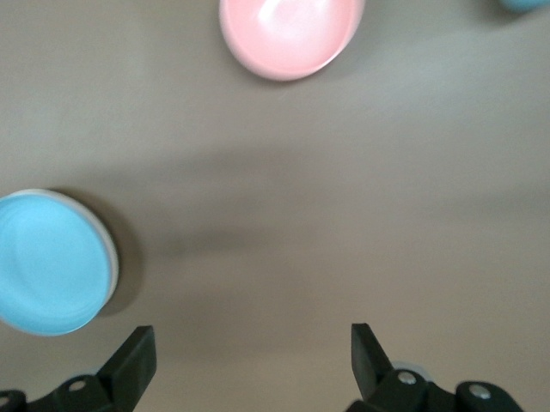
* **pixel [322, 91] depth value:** 39.2 centimeters
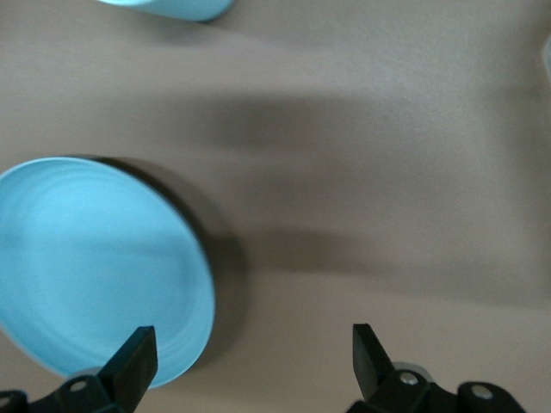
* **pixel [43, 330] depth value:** 29.7 centimeters
